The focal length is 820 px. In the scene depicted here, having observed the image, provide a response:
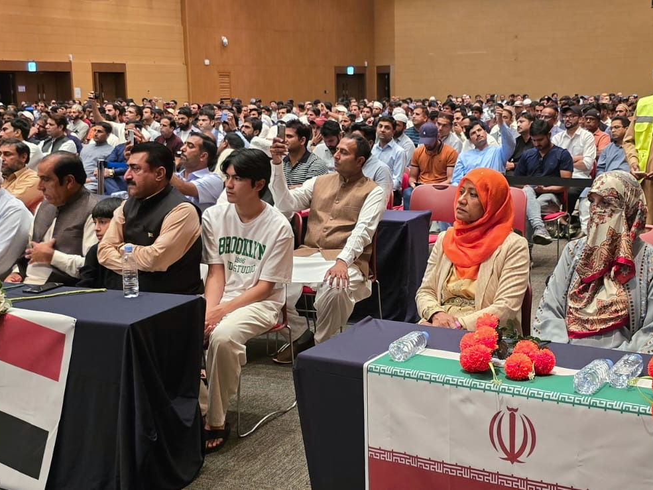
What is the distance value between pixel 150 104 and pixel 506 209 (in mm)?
17631

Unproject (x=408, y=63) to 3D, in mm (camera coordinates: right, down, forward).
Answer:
(2992, -6597, 29648)

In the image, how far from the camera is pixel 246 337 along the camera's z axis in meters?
3.76

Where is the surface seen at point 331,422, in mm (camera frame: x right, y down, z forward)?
(15, 559, 2588)

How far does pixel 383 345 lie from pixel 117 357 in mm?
1014

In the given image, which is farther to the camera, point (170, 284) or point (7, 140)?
point (7, 140)

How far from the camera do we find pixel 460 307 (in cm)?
354

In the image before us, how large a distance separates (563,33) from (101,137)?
70.7ft

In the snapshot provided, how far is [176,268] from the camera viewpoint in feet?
13.1

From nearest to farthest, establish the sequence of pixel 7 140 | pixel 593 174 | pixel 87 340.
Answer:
pixel 87 340, pixel 7 140, pixel 593 174

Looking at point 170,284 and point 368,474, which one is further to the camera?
point 170,284

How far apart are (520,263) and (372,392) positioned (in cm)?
126

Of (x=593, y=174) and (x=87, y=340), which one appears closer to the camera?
(x=87, y=340)

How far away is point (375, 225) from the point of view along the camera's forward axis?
479cm

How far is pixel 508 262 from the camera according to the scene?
345cm

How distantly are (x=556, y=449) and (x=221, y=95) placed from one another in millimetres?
25390

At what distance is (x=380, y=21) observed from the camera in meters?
30.3

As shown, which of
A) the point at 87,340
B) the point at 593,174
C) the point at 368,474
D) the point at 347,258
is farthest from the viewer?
the point at 593,174

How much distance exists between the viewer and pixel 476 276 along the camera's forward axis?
3.53m

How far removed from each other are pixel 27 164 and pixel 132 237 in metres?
3.16

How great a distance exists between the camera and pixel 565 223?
758 cm

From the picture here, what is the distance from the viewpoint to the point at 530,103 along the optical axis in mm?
19292

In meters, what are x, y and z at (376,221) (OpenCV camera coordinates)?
(0.29, -0.14, 4.79)
